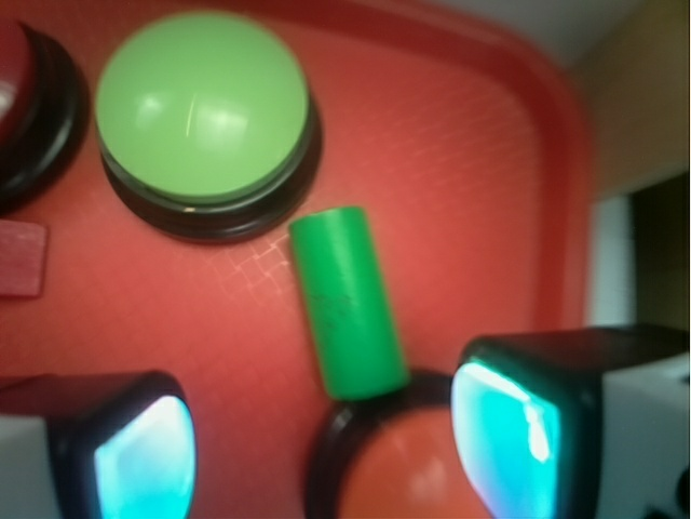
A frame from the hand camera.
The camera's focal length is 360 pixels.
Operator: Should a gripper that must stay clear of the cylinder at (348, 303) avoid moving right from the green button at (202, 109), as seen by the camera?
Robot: yes
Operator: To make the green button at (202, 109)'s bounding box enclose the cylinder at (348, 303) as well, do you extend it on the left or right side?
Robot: right
